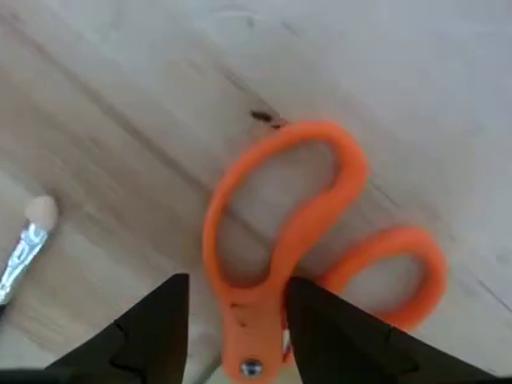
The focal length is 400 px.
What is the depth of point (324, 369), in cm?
8.0
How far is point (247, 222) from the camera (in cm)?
10.9
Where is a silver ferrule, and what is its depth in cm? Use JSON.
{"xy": [33, 233], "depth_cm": 11.5}
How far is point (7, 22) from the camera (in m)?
0.097
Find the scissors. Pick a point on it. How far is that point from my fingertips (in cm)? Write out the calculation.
Where the fingertips would meet: at (241, 291), depth ≈ 10.9 cm
Scissors: at (257, 355), depth ≈ 11.8 cm
Ahead = object depth − fingertip depth = 11.8 − 10.9 = 0.9 cm
Right of the fingertips ≈ 0.6 cm
Down from the fingertips ≈ 2.1 cm
Straight-line distance = √(ahead² + right² + down²) = √(0.9² + 0.6² + 2.1²) = 2.4 cm
